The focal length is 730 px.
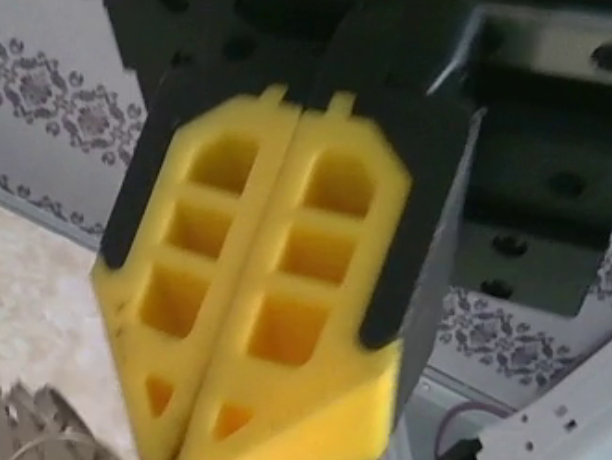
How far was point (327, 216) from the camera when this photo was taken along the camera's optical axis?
0.366 feet

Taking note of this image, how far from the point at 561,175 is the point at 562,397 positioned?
368 millimetres

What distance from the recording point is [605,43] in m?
0.130

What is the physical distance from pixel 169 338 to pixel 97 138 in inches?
24.51

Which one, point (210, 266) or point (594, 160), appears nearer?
point (210, 266)

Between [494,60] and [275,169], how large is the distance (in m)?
0.048

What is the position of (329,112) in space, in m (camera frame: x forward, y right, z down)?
(0.117, 0.003, -0.018)

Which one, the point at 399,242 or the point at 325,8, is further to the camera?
the point at 325,8

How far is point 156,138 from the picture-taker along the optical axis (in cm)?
12.3

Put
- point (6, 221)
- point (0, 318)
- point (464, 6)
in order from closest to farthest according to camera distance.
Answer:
point (464, 6) → point (0, 318) → point (6, 221)

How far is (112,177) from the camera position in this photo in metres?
0.719

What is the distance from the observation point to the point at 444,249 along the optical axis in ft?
0.385

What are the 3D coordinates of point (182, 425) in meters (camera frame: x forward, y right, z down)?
(0.105, -0.018, 0.029)

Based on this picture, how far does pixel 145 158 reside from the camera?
122mm

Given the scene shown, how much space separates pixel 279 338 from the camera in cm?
11.3

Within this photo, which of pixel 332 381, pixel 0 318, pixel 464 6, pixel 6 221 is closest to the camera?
pixel 332 381

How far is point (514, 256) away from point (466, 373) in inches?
29.04

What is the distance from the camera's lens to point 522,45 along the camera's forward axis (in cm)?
13.5

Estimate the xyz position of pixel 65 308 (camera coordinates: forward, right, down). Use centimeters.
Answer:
(57.5, -19.6, 6.3)

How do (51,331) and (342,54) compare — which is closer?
(342,54)

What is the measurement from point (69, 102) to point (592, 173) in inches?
24.05

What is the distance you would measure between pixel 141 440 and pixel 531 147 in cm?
8.6

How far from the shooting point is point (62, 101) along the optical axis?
2.218 feet
